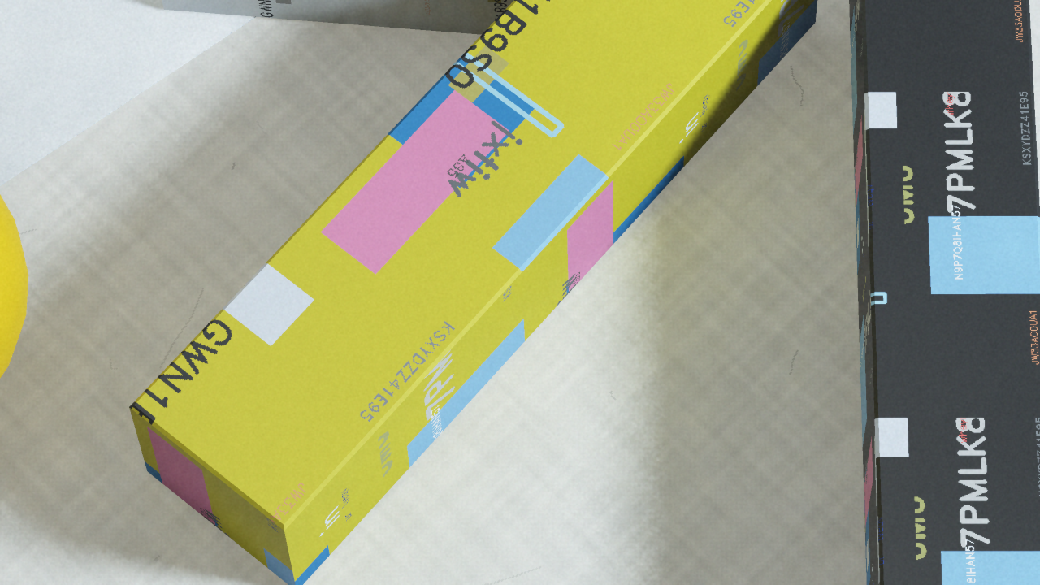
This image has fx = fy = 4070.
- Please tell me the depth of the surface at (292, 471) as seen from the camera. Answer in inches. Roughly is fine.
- The camera is 34 in from the surface at (292, 471).
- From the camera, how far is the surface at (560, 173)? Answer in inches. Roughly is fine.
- 36 in, roughly.
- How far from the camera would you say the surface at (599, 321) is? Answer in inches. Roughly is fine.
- It's about 37 in away.
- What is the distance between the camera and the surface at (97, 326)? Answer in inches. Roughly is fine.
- The surface at (97, 326) sits about 37 in away.
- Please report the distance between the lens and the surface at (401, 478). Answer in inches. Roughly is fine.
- 36 in.
